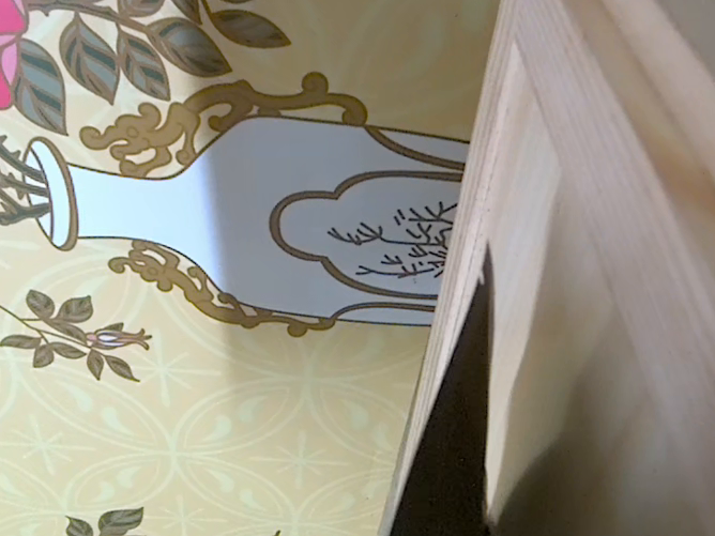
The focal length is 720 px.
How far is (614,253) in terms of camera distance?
0.108 meters

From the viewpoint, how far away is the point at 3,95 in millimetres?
332

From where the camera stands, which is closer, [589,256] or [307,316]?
[589,256]

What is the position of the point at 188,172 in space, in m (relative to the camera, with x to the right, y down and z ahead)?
(-0.083, -0.043, 0.360)

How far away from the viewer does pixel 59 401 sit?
479 millimetres

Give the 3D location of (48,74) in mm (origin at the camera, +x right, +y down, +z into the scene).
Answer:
(-137, -79, 325)

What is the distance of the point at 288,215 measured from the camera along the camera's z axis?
0.377 meters

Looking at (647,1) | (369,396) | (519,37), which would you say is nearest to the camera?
(647,1)

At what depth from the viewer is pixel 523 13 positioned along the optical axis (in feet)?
0.527

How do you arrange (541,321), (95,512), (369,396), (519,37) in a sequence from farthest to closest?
1. (95,512)
2. (369,396)
3. (519,37)
4. (541,321)

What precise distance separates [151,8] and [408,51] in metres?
0.109

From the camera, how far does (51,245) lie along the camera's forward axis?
0.390m

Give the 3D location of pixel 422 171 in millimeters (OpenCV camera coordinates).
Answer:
(32, -42, 357)

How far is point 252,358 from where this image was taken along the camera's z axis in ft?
1.485

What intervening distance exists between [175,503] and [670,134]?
1.776 feet

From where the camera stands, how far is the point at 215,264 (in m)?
0.400

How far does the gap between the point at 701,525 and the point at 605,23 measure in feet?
0.266

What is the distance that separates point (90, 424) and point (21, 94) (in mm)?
244

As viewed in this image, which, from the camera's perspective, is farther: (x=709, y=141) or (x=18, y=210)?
(x=18, y=210)

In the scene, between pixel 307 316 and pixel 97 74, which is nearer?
pixel 97 74

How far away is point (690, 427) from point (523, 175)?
8.3 cm

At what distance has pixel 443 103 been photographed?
0.332 m

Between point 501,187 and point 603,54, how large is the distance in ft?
0.191
